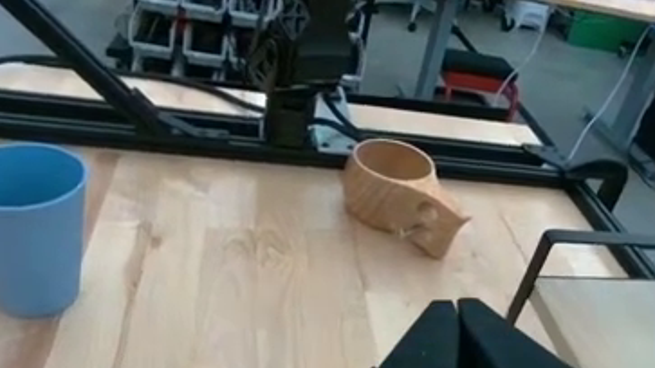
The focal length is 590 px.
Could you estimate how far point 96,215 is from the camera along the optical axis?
1.814ft

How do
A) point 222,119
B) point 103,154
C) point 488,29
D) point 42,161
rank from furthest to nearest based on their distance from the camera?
point 488,29
point 222,119
point 103,154
point 42,161

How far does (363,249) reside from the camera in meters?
0.566

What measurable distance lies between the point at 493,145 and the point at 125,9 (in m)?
3.068

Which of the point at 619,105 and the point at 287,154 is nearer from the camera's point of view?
the point at 287,154

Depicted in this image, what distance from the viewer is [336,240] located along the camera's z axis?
0.574m

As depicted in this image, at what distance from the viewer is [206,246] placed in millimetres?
538

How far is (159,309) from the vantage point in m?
0.464

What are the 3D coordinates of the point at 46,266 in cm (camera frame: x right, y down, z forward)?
(-18.9, 5.7, 41.6)

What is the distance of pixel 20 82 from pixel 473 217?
54.6 centimetres

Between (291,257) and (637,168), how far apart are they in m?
2.844

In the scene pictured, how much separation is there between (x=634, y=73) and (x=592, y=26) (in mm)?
1516

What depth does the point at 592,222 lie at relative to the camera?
2.194 ft

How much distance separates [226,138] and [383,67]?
2772 millimetres

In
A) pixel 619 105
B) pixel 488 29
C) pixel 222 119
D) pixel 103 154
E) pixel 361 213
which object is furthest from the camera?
pixel 488 29

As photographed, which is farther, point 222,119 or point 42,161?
point 222,119

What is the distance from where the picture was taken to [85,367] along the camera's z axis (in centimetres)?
41.0

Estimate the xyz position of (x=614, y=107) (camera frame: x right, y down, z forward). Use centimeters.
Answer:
(166.3, -44.8, 323.5)

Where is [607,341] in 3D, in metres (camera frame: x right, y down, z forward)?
(0.148, 0.084, 0.289)

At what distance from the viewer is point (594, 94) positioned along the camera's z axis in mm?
3653

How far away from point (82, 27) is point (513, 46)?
9.389 ft

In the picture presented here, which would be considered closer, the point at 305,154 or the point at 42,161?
the point at 42,161

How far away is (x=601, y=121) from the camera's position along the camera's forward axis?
126.77 inches
